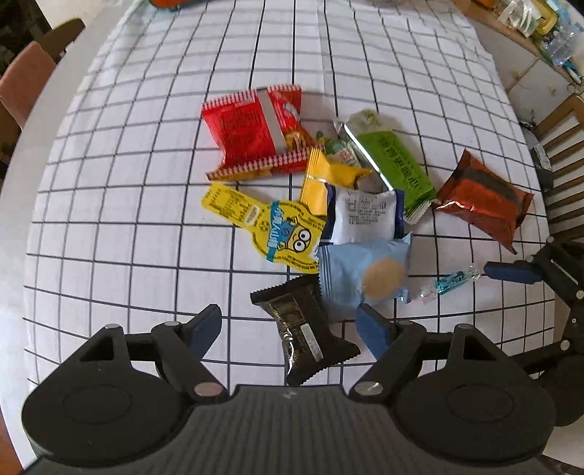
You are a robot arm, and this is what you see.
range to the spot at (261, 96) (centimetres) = 22.7
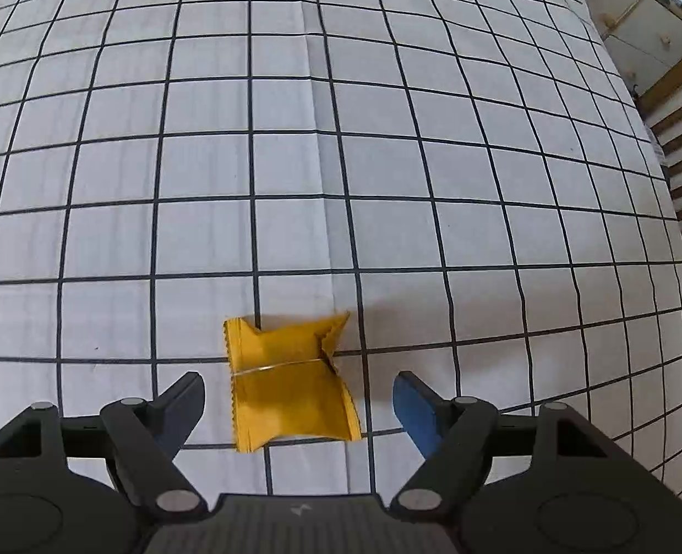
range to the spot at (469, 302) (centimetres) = 18.8
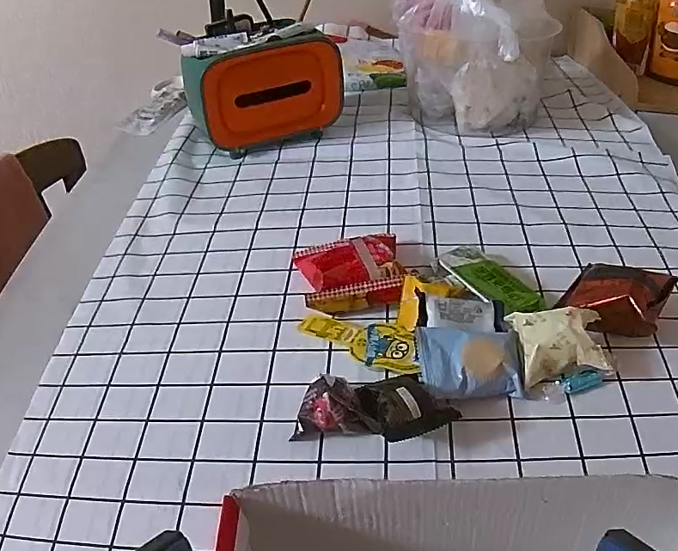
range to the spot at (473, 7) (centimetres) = 70.1
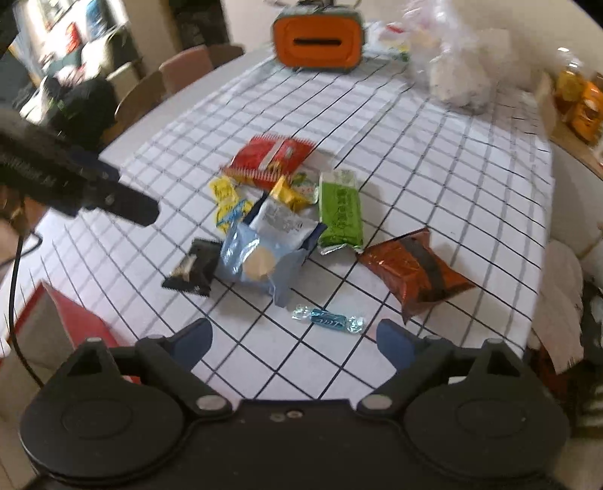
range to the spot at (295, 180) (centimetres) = 33.5
